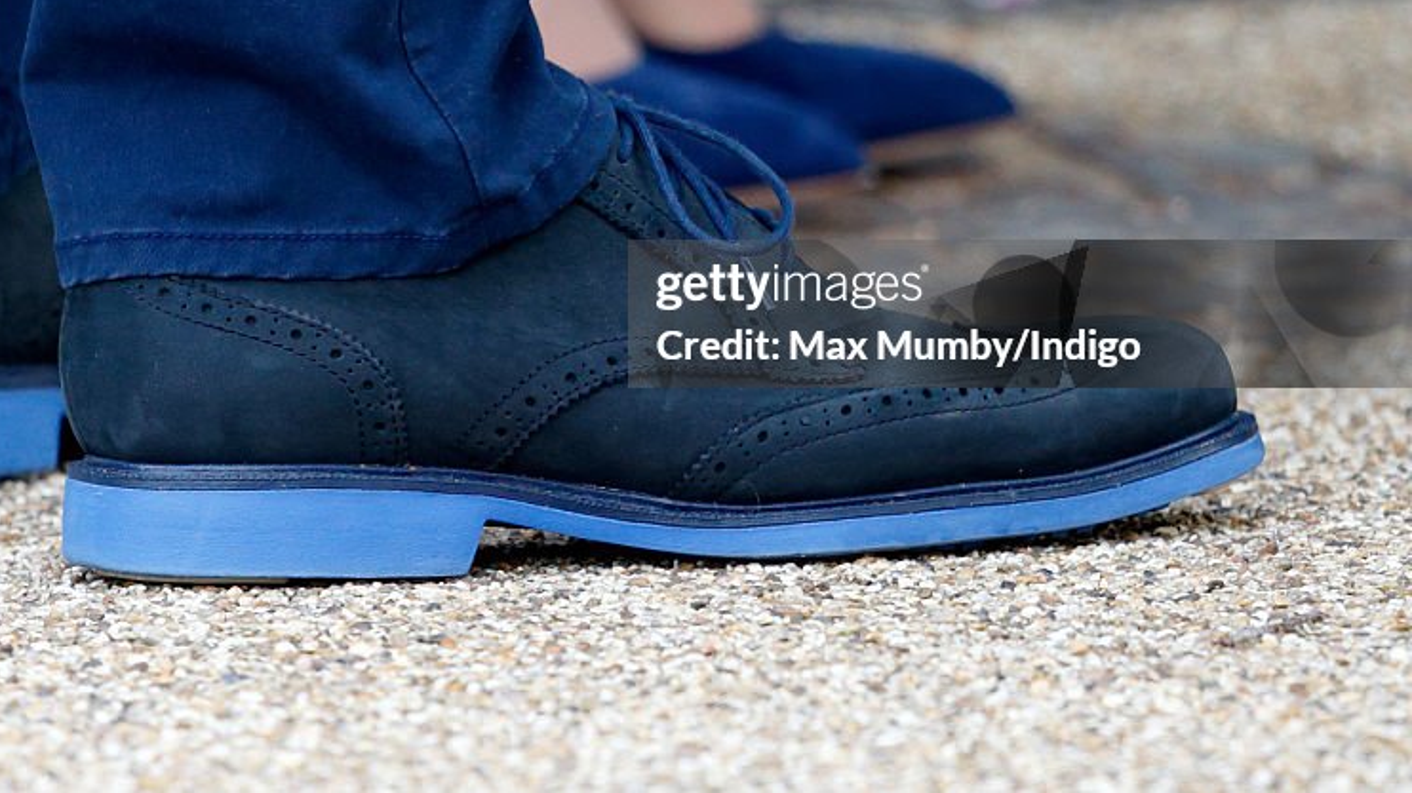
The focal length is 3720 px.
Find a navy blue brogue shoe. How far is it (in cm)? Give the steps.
Pixel: (556, 419)
Endpoints: (69, 409), (1258, 449)
Apparent span = √((1258 - 69)² + (449 - 409)²) = 1190 px
Physical span ≈ 31.0 cm
Depth = focal length × physical span / apparent span = 3720 × 31.0 / 1190 = 96.9 cm
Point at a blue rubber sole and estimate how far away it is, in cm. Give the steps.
Pixel: (465, 501)
Endpoints: (65, 531), (1255, 463)
Apparent span = √((1255 - 65)² + (531 - 463)²) = 1192 px
Physical span ≈ 31.0 cm
Depth = focal length × physical span / apparent span = 3720 × 31.0 / 1192 = 96.7 cm
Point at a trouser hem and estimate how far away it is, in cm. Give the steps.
Pixel: (343, 242)
Endpoints: (61, 282), (592, 175)
Apparent span = √((592 - 61)² + (282 - 175)²) = 542 px
Physical span ≈ 13.9 cm
Depth = focal length × physical span / apparent span = 3720 × 13.9 / 542 = 95.4 cm
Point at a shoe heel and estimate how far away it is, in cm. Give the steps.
Pixel: (267, 535)
Endpoints: (67, 527), (476, 539)
Apparent span = √((476 - 67)² + (539 - 527)²) = 409 px
Physical span ≈ 10.5 cm
Depth = focal length × physical span / apparent span = 3720 × 10.5 / 409 = 95.5 cm
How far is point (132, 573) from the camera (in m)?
0.96
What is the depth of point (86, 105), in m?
0.95
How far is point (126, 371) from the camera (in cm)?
95.3
